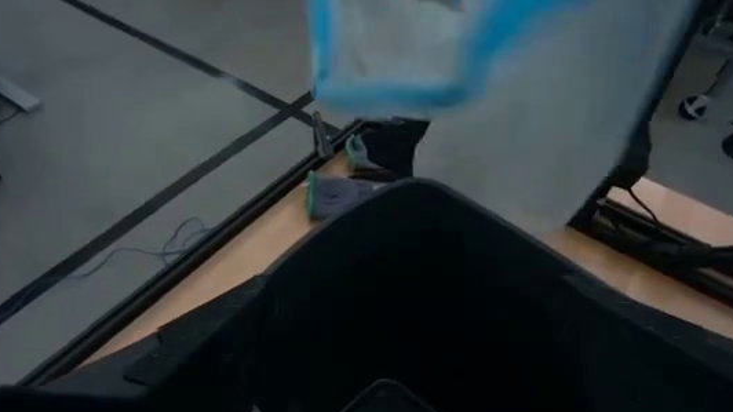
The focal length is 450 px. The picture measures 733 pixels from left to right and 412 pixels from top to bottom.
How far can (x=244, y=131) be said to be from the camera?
2187 millimetres

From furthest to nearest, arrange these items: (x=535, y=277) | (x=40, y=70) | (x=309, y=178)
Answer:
(x=40, y=70) → (x=309, y=178) → (x=535, y=277)

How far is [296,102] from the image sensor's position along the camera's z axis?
2361 millimetres

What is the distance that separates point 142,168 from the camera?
1986 millimetres

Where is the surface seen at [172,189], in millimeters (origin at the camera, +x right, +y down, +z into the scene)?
(-820, -69, 1911)

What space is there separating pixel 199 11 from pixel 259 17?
1.316 ft

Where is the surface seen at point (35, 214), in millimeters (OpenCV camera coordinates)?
(-1311, 33, 1784)

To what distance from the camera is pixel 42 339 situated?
4.731 feet

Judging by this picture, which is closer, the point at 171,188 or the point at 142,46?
the point at 171,188

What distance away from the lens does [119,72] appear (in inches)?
97.45

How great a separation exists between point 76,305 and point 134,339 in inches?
49.39

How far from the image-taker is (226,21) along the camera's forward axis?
9.561ft

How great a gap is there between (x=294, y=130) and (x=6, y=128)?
4.355 ft

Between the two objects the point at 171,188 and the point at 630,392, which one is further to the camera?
the point at 171,188

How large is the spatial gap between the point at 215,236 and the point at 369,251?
360mm

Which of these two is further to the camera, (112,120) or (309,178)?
(112,120)

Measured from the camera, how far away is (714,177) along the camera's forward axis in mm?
2017

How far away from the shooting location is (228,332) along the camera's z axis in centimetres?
8.0

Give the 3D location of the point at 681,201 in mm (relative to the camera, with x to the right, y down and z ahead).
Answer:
(505, -7, 695)

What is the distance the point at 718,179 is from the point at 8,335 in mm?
2896

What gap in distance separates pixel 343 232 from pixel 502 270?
105 mm

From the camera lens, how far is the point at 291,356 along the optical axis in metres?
0.307

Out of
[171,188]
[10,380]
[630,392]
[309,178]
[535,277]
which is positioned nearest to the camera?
[630,392]
